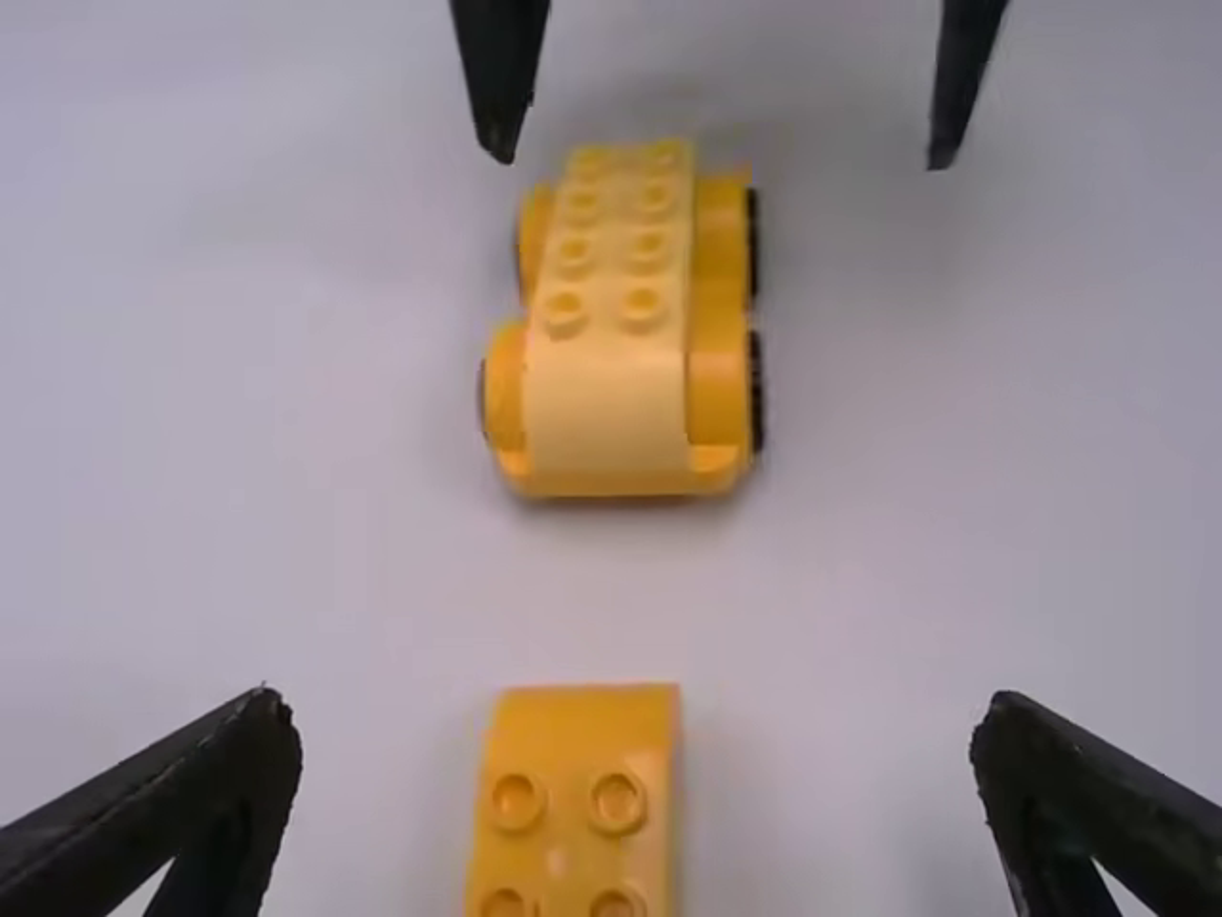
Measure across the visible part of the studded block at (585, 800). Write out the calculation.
True size ≈ 3.1 cm
Edge pixels: (476, 800), (674, 800)
Apparent size = 674 − 476 = 198 px
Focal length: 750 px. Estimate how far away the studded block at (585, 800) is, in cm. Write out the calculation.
Depth = focal length × true size / apparent size = 750 × 3.1 / 198 = 11.7 cm
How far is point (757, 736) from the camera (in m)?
0.14
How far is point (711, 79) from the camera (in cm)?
25.8
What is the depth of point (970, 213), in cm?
20.4
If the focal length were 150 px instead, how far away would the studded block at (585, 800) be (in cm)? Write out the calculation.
Depth = focal length × true size / apparent size = 150 × 3.1 / 198 = 2.3 cm
